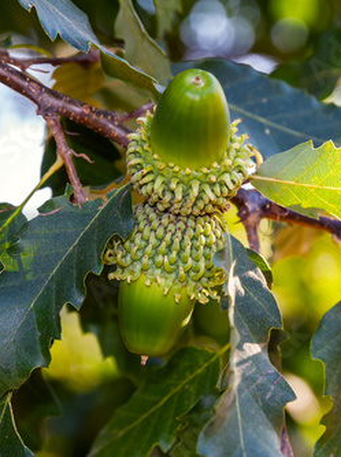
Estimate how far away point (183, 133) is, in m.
0.22
